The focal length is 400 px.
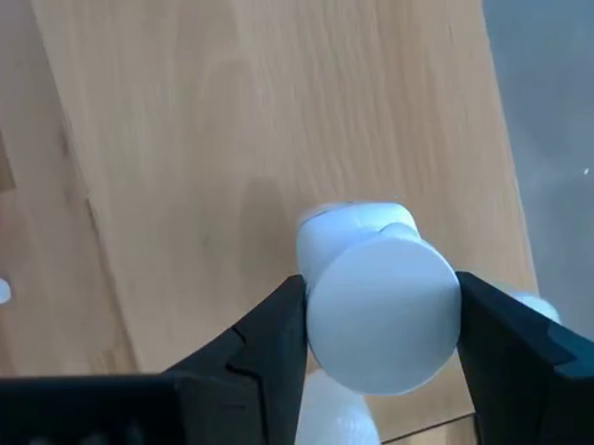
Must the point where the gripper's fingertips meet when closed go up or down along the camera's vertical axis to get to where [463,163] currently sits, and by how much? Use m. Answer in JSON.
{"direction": "up", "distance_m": 0.048}

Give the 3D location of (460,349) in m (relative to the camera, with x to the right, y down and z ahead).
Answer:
(0.039, 0.030, 0.090)

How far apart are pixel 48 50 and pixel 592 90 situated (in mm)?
1522

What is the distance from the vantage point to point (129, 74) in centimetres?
18.2

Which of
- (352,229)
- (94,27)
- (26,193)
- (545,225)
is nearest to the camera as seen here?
(352,229)

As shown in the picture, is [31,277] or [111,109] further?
[31,277]

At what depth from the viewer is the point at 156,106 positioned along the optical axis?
0.18 metres

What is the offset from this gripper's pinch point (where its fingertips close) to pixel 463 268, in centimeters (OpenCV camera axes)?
(6.0, 0.5, 8.6)

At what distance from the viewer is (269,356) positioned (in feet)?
0.22

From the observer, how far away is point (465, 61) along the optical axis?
0.617 ft

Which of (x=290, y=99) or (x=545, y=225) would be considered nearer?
(x=290, y=99)

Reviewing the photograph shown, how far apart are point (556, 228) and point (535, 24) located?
65.9cm

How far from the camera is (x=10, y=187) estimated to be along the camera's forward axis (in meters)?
0.33

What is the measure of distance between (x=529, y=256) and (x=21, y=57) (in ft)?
1.23

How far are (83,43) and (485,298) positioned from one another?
0.19m

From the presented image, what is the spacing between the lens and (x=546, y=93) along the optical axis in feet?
3.93

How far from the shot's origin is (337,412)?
150 millimetres

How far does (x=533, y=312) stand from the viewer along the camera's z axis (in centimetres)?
7.5

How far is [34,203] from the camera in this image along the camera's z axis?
33.0 centimetres

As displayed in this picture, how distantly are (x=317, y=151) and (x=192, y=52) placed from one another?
70mm

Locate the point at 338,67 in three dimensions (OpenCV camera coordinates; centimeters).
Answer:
(2.0, -7.2, 18.6)

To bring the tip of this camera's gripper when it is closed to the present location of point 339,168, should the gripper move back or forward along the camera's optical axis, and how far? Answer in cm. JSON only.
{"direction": "forward", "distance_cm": 8.1}

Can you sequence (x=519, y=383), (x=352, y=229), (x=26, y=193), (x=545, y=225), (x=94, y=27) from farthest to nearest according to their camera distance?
(x=545, y=225) > (x=26, y=193) > (x=94, y=27) > (x=352, y=229) > (x=519, y=383)

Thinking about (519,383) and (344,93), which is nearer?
(519,383)

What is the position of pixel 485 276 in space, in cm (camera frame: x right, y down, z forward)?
(9.6, 2.7, 19.3)

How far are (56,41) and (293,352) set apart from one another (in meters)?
0.17

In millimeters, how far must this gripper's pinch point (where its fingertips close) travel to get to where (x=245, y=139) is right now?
107
